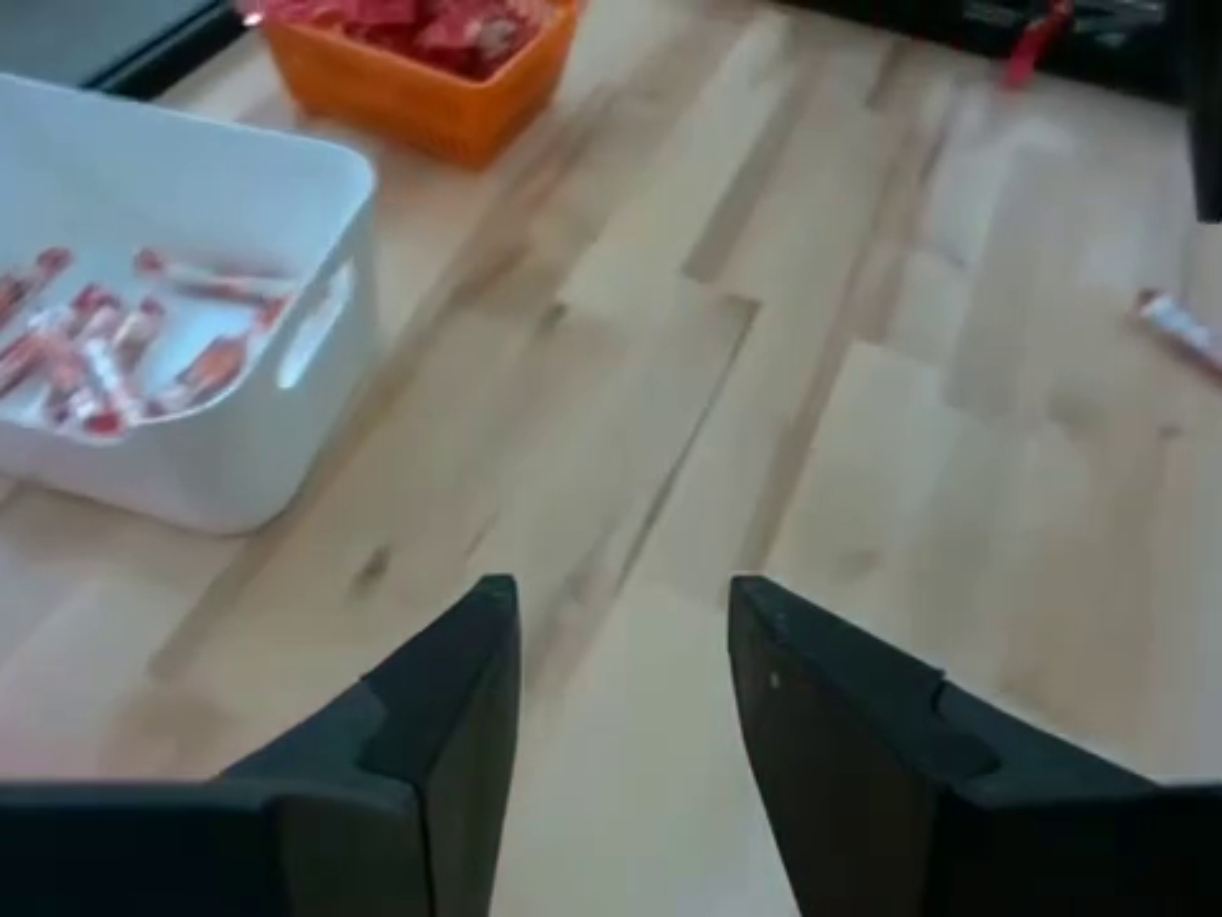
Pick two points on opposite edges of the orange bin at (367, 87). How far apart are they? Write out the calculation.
Actual size ≈ 14.3 cm
Edge pixels: (296, 99), (555, 81)
Apparent size = √((555 - 296)² + (99 - 81)²) = 260 px
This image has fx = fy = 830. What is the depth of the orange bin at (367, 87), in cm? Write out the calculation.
Distance = focal length × actual size / apparent size = 830 × 14.3 / 260 = 45.6 cm
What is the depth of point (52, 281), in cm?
36.7
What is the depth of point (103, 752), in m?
0.262
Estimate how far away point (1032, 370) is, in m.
0.367
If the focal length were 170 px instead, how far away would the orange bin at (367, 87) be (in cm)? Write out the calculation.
Distance = focal length × actual size / apparent size = 170 × 14.3 / 260 = 9.3 cm
